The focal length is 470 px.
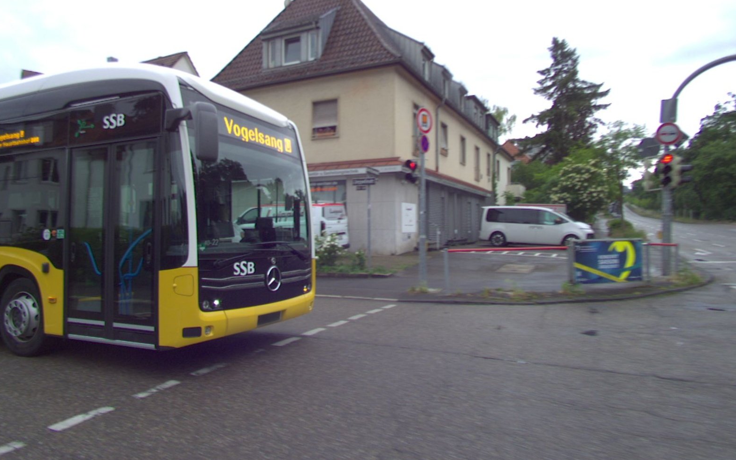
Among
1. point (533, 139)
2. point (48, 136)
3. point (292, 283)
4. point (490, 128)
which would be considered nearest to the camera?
point (48, 136)

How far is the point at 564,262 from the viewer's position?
1666cm

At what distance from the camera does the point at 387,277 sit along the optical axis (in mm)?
12855

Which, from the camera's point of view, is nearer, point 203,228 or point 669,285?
point 203,228

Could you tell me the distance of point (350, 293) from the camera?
11.2m

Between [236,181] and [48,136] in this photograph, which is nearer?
[48,136]

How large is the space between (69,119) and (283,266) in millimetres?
3030

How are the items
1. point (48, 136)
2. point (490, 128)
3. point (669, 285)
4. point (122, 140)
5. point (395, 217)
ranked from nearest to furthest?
1. point (122, 140)
2. point (48, 136)
3. point (669, 285)
4. point (395, 217)
5. point (490, 128)

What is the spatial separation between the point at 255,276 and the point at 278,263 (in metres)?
0.61

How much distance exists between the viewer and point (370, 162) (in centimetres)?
1790

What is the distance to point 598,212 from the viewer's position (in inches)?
1287

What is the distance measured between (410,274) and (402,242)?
14.9 feet

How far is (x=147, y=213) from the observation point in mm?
4524

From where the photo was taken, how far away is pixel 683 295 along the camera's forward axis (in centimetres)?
1019

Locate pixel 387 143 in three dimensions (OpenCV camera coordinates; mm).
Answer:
(699, -3173, 17624)

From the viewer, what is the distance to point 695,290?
34.5 feet

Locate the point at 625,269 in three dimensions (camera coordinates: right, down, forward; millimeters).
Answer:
(5536, 820, 10328)

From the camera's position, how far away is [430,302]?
9.84 meters

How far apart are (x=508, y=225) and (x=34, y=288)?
20.6 metres

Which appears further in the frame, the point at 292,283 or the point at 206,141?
the point at 292,283

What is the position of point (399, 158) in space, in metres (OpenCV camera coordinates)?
(1.19, -2.64, 17.93)

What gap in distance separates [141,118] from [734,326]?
8350 mm

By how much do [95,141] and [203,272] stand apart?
176cm
